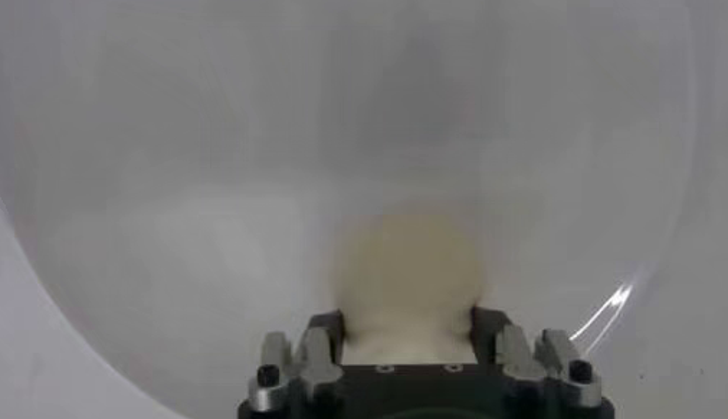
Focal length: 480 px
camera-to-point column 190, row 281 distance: 222 mm
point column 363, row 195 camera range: 231 mm
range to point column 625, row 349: 271 mm
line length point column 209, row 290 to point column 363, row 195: 84 mm
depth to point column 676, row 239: 263 mm
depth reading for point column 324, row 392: 152 mm
